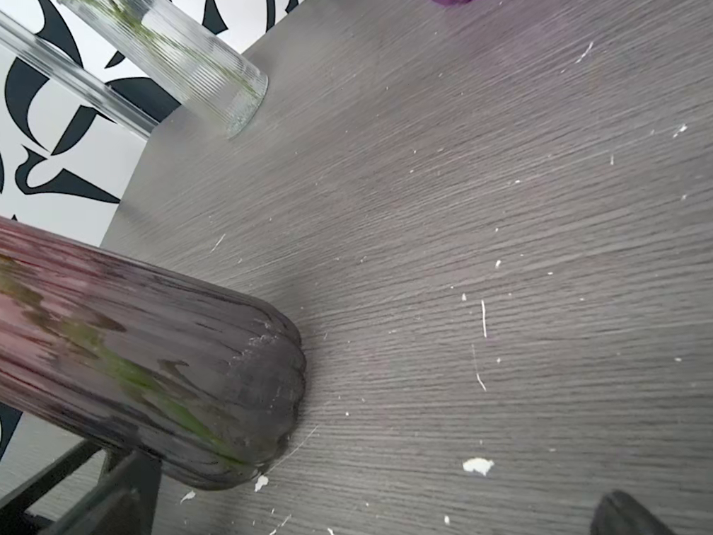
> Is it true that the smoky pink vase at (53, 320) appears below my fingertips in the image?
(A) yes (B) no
B
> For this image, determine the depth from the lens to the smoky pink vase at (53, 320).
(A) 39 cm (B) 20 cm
B
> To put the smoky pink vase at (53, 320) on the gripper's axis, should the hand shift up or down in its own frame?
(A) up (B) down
B
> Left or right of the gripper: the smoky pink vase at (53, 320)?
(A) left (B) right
A
